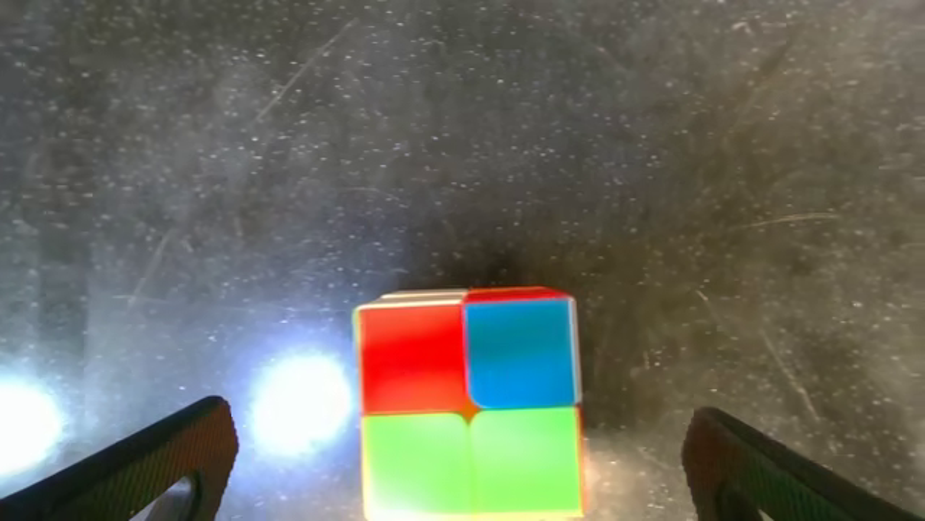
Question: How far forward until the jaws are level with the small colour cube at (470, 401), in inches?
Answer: 0.2 inches

